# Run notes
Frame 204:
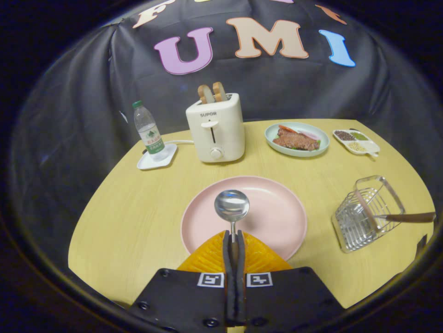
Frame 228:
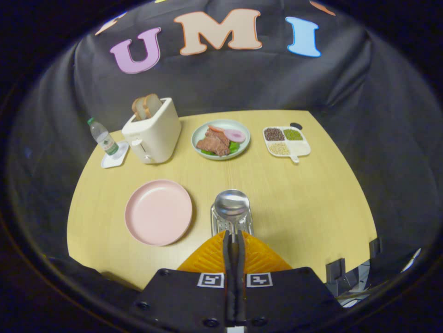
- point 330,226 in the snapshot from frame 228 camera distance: 29.7 cm
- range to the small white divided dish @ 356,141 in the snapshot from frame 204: 37.1 cm
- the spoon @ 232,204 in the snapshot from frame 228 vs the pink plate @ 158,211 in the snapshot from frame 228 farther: the pink plate
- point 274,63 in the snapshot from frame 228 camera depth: 48.4 cm
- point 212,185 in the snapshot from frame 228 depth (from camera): 43.3 cm
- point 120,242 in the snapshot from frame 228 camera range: 31.1 cm
